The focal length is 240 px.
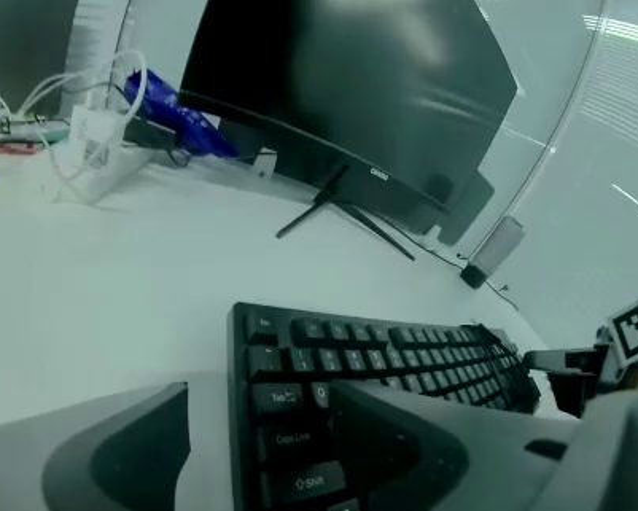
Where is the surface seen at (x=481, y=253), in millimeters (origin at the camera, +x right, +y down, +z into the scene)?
(429, -8, 603)

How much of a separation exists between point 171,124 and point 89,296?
0.892 ft

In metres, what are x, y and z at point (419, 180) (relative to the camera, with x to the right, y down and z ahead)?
(0.192, -0.141, 0.450)

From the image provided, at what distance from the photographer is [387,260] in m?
0.428

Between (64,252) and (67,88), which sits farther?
(67,88)

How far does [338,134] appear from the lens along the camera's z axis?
0.307 m

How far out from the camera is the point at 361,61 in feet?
0.856

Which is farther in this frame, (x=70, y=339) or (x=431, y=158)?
(x=431, y=158)

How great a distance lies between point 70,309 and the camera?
0.097 meters

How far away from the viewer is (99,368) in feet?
0.285

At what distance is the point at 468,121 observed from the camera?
16.80 inches

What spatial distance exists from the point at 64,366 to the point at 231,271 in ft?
0.493

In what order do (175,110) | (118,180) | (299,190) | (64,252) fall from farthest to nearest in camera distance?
(299,190) > (175,110) > (118,180) > (64,252)

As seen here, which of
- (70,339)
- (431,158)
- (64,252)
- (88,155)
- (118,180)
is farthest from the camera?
(431,158)

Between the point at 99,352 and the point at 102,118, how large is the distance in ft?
0.654

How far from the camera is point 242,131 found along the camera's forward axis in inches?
15.43

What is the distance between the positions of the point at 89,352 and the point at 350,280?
27.4 centimetres

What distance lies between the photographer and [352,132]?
0.316 m

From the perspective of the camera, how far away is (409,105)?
0.337 metres

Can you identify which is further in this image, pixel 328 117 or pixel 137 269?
pixel 328 117

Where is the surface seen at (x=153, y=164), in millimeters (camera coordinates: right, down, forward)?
(-240, -141, 293)

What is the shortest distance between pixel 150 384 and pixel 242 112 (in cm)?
26.1

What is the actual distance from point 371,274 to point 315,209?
0.475 feet
